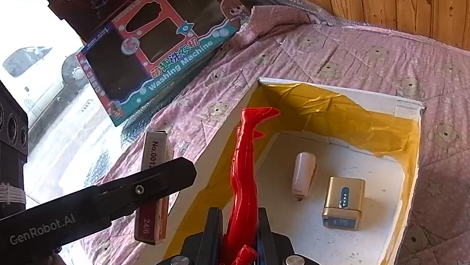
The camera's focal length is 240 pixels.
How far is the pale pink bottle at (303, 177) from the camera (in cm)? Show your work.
Actual size ≈ 6.5 cm
Endpoints: (300, 199), (307, 152)
Size in pixels = sqrt((307 - 300)^2 + (199 - 152)^2) = 48 px
Depth = focal length * actual size / size in pixels = 240 * 6.5 / 48 = 32.5 cm
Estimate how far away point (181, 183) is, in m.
0.14
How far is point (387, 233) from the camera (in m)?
0.25
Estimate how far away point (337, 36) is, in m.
0.52
